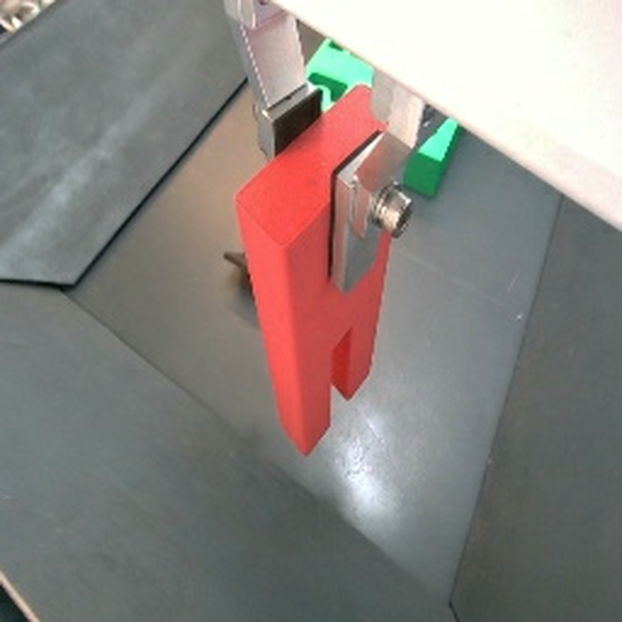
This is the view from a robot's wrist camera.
sensor-to-pixel (540,244) distance (centimetres)	46.5
pixel (360,95) distance from lens (centimetres)	13.7
camera-to-pixel (377,562) distance (centimetres)	32.2
pixel (540,244) to pixel (377,562) dist (centimetres)	35.1
extra camera distance pixel (47,411) compared to pixel (423,86) (centimetres)	24.7
pixel (249,385) camera distance (centimetres)	41.7
pixel (117,309) depth estimate (centimetres)	46.9
